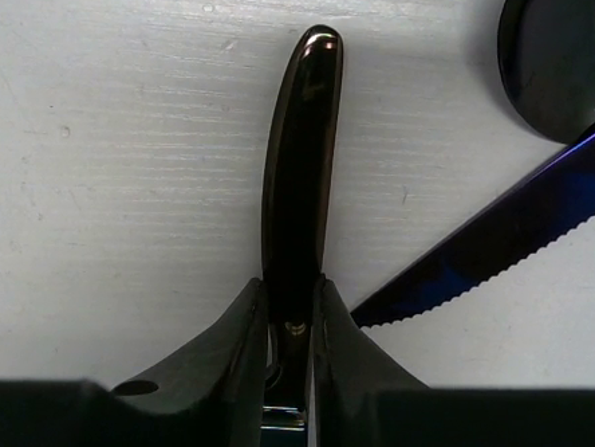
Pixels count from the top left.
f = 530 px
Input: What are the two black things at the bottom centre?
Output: Gripper fingers
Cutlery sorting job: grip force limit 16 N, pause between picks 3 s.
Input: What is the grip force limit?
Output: The grip force limit is 16 N.
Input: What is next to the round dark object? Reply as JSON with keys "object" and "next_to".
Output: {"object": "round dark object", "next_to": "serrated blue blade"}
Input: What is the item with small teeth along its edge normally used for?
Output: It is normally used for cutting food.
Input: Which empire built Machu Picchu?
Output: Machu Picchu was built by the Inca Empire.
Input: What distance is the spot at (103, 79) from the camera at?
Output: 13.2 cm
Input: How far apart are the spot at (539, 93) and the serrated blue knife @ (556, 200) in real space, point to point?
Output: 3.3 cm
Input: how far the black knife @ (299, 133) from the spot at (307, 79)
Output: 1.3 cm
